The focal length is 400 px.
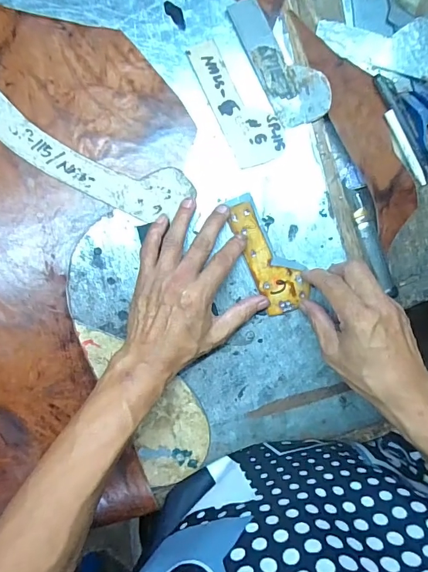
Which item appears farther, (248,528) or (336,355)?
(336,355)

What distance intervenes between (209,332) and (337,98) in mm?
272

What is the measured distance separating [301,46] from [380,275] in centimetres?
24.1

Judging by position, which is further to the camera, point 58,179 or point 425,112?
point 425,112

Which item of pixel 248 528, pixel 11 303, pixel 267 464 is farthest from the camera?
pixel 11 303

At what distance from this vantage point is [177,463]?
1.352 feet

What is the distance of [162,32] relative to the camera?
1.240ft

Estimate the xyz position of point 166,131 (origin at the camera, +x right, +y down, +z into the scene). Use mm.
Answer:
(-46, -149, 385)

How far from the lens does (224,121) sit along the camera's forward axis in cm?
39.0

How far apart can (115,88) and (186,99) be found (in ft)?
0.218

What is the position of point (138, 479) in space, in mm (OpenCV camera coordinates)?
(-78, 199, 413)

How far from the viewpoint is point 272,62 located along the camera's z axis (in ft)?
1.262

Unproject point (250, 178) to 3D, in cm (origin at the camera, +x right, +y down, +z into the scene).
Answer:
(3.6, -10.7, 39.9)

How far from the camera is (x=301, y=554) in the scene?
236mm

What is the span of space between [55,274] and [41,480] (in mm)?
182

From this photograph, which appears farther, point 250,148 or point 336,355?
point 250,148

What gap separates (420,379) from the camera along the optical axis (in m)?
0.331

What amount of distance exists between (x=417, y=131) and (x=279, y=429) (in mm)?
344

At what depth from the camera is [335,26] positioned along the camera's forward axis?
0.411m

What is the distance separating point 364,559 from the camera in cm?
23.6

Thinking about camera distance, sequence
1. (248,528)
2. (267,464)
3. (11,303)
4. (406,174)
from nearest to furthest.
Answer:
(248,528) → (267,464) → (11,303) → (406,174)

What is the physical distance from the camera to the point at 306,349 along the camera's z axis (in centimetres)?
41.2

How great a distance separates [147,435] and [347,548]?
227 millimetres
